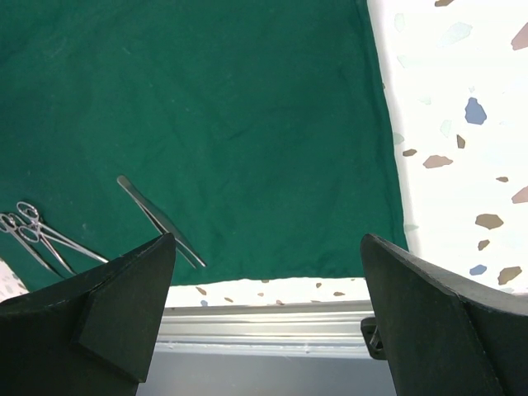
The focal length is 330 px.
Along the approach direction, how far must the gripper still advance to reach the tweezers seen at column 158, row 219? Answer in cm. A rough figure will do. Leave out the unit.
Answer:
14
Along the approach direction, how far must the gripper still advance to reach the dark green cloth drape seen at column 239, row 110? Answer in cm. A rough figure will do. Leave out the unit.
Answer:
15
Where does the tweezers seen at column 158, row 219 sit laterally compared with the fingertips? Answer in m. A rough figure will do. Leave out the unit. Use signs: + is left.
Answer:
+0.13
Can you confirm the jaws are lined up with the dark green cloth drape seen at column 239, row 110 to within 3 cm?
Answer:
no
